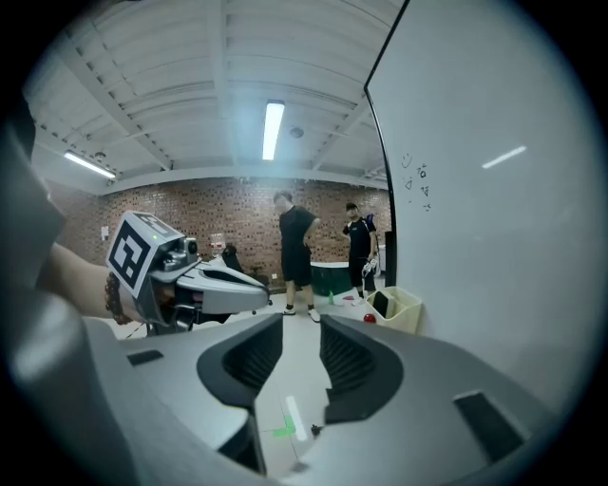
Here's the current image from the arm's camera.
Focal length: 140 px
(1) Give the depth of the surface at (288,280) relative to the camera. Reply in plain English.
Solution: From the viewpoint of this photo, the surface at (288,280) is 1.89 metres away.
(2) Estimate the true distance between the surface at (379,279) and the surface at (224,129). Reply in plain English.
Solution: The distance of the surface at (379,279) from the surface at (224,129) is about 4.36 metres.
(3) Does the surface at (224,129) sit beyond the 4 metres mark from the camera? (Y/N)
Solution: N
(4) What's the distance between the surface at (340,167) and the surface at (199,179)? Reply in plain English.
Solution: As the crow flies, the surface at (340,167) to the surface at (199,179) is 3.27 metres.
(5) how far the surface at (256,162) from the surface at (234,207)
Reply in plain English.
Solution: The surface at (234,207) lies at a distance from the surface at (256,162) of about 1.07 metres.
